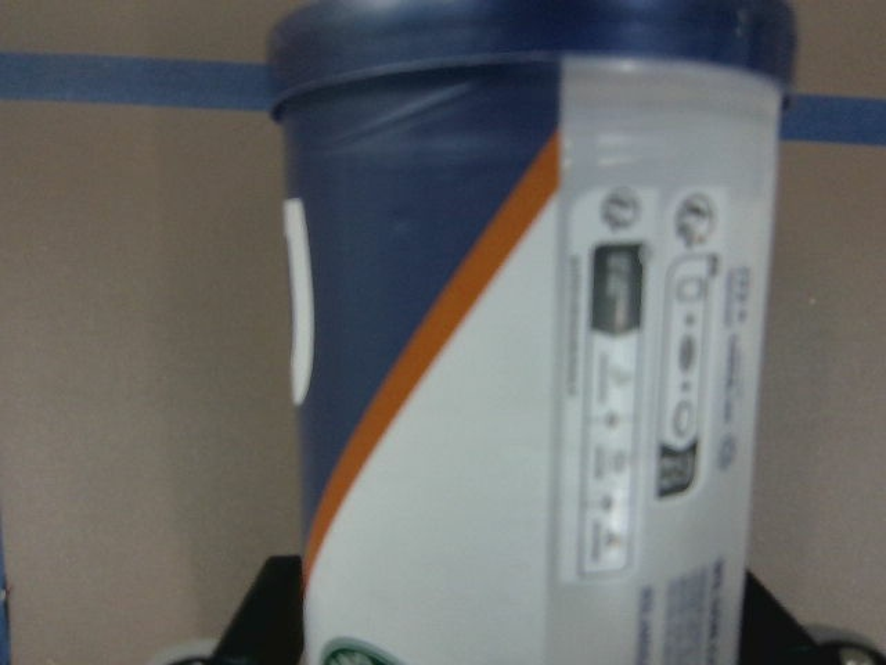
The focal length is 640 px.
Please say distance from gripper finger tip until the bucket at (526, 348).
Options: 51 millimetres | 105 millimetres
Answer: 105 millimetres
